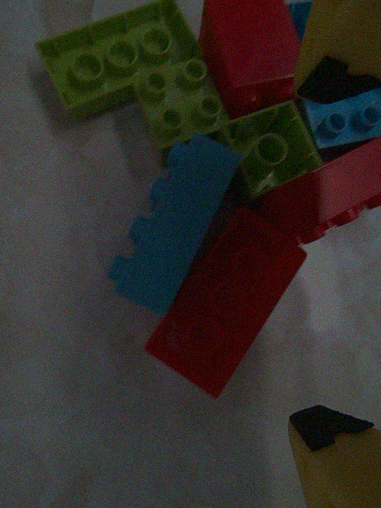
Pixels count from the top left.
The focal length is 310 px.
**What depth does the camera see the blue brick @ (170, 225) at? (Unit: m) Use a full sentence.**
The distance between the lens and the blue brick @ (170, 225) is 0.106 m.

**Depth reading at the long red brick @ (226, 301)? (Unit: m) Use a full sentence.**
Along the camera's viewing axis, the long red brick @ (226, 301) is 0.116 m out.

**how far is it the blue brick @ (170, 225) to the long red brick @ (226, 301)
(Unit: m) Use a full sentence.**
The estimated distance from the long red brick @ (226, 301) to the blue brick @ (170, 225) is 0.035 m.

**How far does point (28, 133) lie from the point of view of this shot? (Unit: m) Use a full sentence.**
In this image, the depth of point (28, 133) is roughly 0.136 m.

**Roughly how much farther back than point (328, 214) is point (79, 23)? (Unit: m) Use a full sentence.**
Point (79, 23) is more remote from the camera than point (328, 214) by 0.031 m.

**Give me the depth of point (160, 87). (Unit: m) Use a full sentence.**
The camera sees point (160, 87) at a depth of 0.124 m.

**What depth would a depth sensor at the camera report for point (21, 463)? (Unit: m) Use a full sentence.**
Point (21, 463) appears at a camera distance of 0.122 m.

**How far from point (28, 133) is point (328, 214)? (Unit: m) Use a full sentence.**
Measured point to point, point (328, 214) and point (28, 133) are 0.130 m apart.

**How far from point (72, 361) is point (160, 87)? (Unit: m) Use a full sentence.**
The real-world distance between point (160, 87) and point (72, 361) is approximately 0.117 m.

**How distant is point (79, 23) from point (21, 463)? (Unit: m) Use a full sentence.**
The distance from point (21, 463) to point (79, 23) is 0.193 m.

